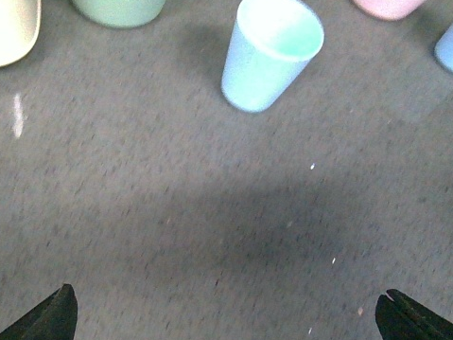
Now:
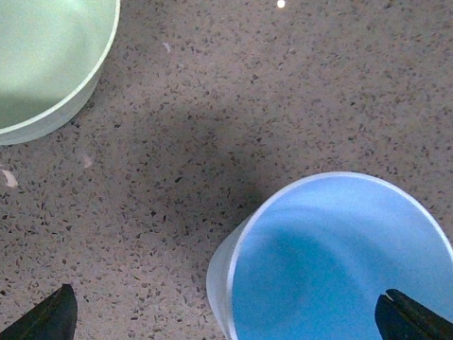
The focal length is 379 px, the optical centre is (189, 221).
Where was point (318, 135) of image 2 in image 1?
hidden
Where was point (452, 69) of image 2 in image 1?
[331, 16]
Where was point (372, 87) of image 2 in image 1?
hidden
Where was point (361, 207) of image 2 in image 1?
[286, 17]
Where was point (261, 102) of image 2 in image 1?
hidden
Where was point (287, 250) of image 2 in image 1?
hidden
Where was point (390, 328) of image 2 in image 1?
on the gripper
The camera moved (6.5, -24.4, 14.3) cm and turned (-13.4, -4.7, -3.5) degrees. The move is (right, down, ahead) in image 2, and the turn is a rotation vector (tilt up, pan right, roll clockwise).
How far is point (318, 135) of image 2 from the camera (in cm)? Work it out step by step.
In image 1: hidden, so can't triangulate
Depth ~ 21.0 cm
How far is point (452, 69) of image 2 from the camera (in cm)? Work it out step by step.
In image 1: (331, 16)
Lens distortion: small
Without the rotation = (331, 16) rotated by (13.4, 4.7, 3.5) degrees = (416, -117)
Parallax in y = -117 - 69 = -186 px
Pixels from centre = -117 - 221 = -338 px
Depth = (focal length * move down - pixels from centre * move ahead) / parallax = (379 * (-24.4) - (-338) * 14.3) / (-186) = (-9247.6 - (-4833.4)) / (-186) = -4414.2 / (-186) = 23.7 cm
